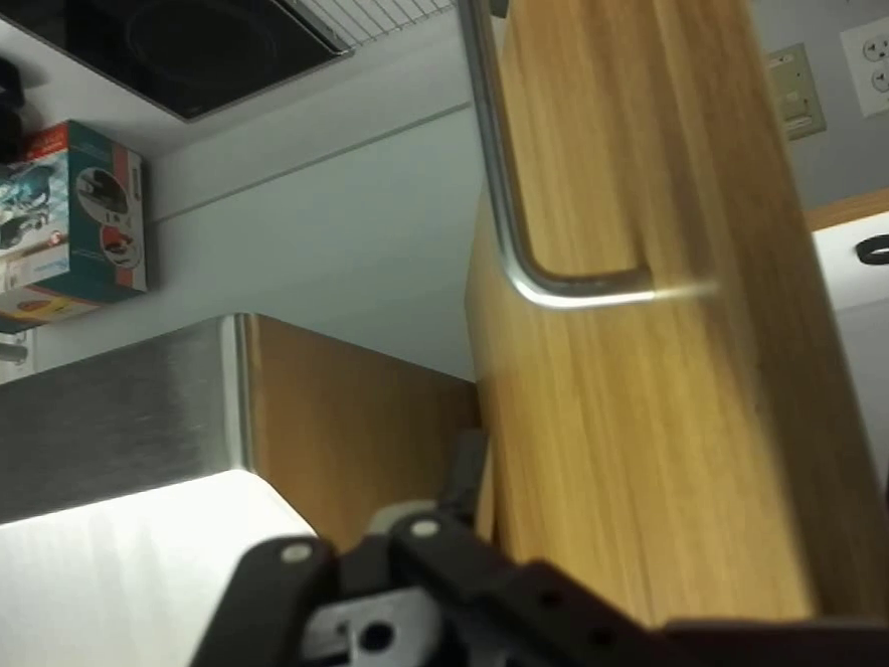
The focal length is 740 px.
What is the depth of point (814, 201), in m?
0.873
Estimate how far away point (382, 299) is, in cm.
96.3
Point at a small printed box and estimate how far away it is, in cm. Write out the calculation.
Position in the image: (35, 241)
Opposite edges: (28, 160), (44, 323)
Size in the image = √((44 - 28)² + (323 - 160)²) = 164 px
Real size ≈ 22.5 cm
Depth = focal length · real size / size in the image = 740 · 22.5 / 164 = 101.5 cm
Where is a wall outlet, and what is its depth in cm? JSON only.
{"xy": [884, 66], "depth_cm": 86.2}
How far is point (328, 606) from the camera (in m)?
0.108
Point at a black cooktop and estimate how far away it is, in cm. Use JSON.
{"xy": [191, 50], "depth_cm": 90.2}
